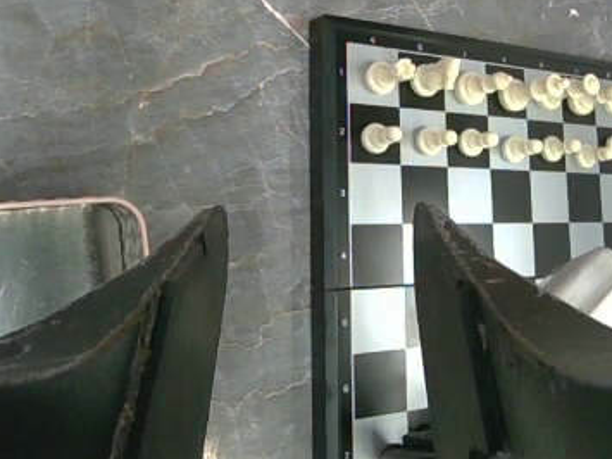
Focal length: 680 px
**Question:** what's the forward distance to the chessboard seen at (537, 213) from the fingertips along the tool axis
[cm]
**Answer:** Approx. 14.5 cm.

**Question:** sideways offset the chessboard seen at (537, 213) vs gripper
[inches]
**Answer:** Estimate: 5.1 in to the right.

